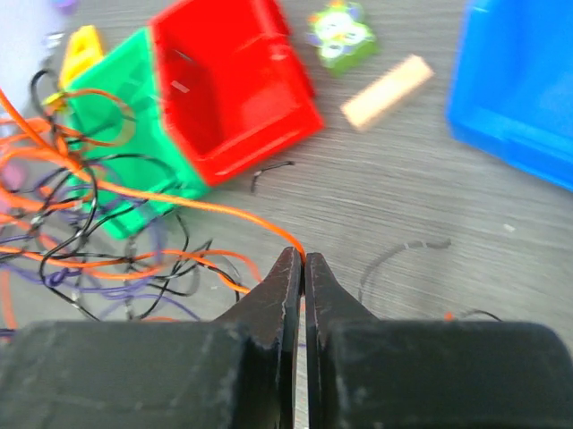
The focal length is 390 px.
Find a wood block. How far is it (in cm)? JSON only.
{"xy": [396, 85], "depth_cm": 31.9}
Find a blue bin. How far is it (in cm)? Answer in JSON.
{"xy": [568, 103], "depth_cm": 26.9}
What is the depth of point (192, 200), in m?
0.367
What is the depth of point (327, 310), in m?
0.087
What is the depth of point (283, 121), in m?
0.324
